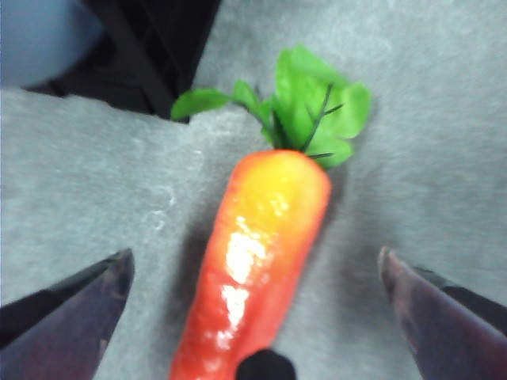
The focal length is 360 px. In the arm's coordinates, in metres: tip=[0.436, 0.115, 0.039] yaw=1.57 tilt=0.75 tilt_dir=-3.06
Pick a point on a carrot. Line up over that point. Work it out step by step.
Carrot: at (273, 205)
Spot straight below the gripper: (259, 257)
Gap right in the picture ≈ 0.006 m
Gap up in the picture ≈ 0.015 m
Picture right, in the arm's axes = (cos(yaw), sin(yaw)) = (cos(1.57), sin(1.57)) = (0.001, 1.000)
Picture up, in the arm's axes = (-sin(yaw), cos(yaw)) = (-1.000, 0.001)
Move = gap right × picture right + gap up × picture up = 0.006 × (0.001, 1.000) + 0.015 × (-1.000, 0.001) = (-0.015, 0.006) m
Goal = tip + move = (0.436, 0.115) + (-0.015, 0.006) = (0.421, 0.121) m
Length of the move = √((-0.015)² + 0.006²) = 0.016 m
Lined up before moving (within 0.02 m)? 0.016 < 0.02, so yes
